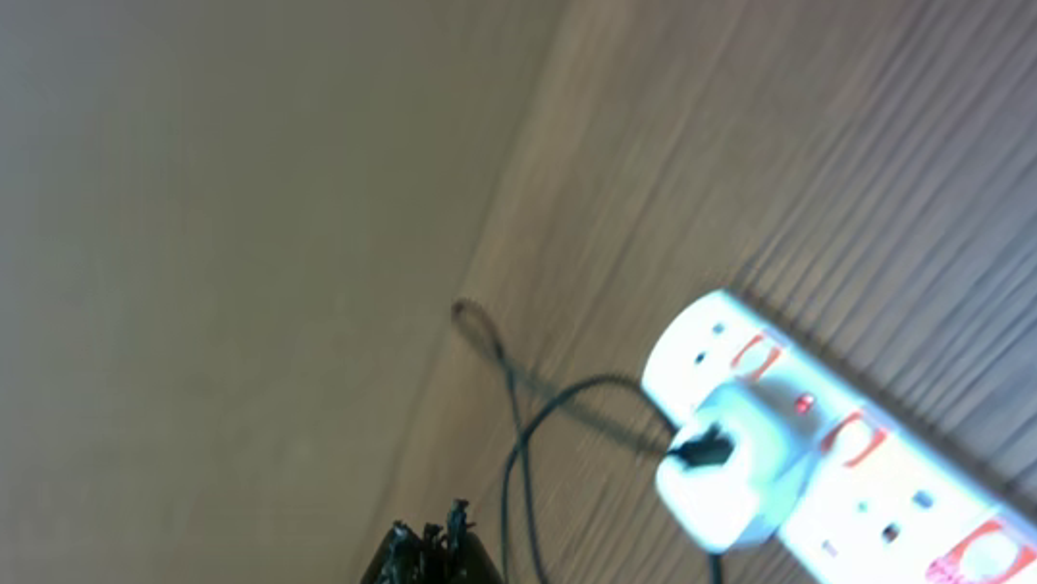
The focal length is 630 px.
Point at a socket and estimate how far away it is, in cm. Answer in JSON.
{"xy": [941, 569], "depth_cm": 21.9}
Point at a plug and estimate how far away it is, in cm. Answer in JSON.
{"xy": [735, 469], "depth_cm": 25.8}
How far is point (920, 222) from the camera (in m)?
0.257
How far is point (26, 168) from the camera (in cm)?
41.9
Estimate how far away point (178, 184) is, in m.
0.459
